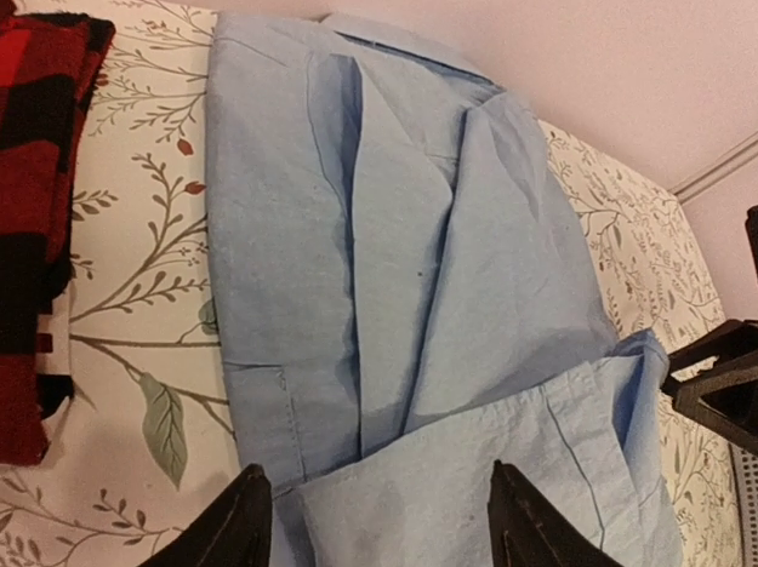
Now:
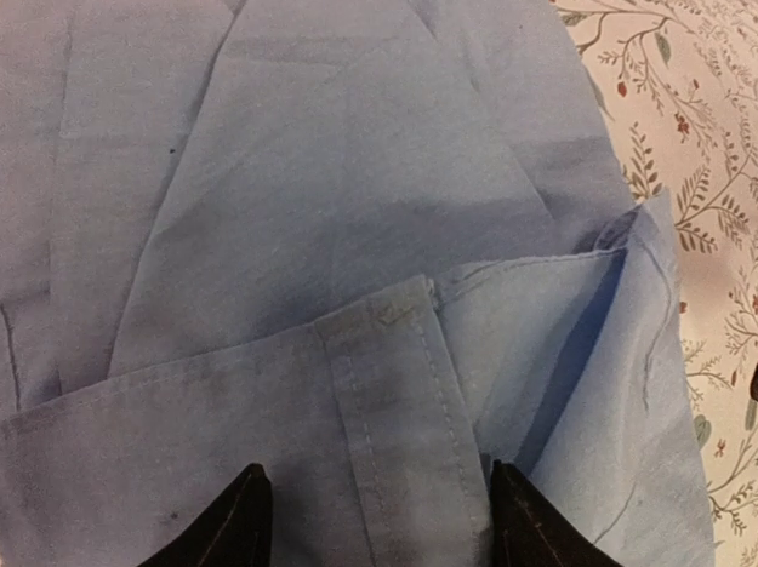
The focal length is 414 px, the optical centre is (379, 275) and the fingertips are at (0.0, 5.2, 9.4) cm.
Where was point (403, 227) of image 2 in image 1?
[547, 343]
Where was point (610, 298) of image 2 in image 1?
[639, 378]
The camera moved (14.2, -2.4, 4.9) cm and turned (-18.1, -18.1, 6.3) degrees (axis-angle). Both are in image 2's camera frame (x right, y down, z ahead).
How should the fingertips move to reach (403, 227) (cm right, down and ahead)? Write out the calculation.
In image 1: (547, 343)
Lens distortion: small
Corrected for the turn = (547, 343) rotated by (18.1, 18.1, -6.3) degrees = (731, 179)
Shift in x = 731 - 403 = 328 px
Pixels from centre = 731 - 379 = 352 px
Depth = (focal length * move right - pixels from centre * move ahead) / shift = (414 * 14.2 - 352 * 4.9) / 328 = (5878.8 - 1724.8) / 328 = 4154 / 328 = 12.7 cm
Right of the camera = (x - centre x) * depth / focal length = (403 - 379) * 12.7 / 414 = 0.7 cm
Down from the camera = (y - centre y) * depth / focal length = (227 - 275) * 12.7 / 414 = -1.5 cm
From the fingertips = (right, down, depth) - fingertips = (0.7, -1.5, 12.7) - (0.0, 5.2, 9.4) = (0.7, -6.7, 3.3) cm
Would closing now pinch that exact spot? no
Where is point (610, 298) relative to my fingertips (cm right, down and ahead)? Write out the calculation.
In image 1: (639, 378)
Lens distortion: too large to triangulate
Estimated depth ≈ 9.4 cm
Right of the camera ≈ 5.9 cm
Down from the camera ≈ 0.6 cm
From the fingertips = (right, down, depth) - fingertips = (5.9, 0.6, 9.4) - (0.0, 5.2, 9.4) = (5.9, -4.6, 0.0) cm
Would closing now pinch that exact spot? no
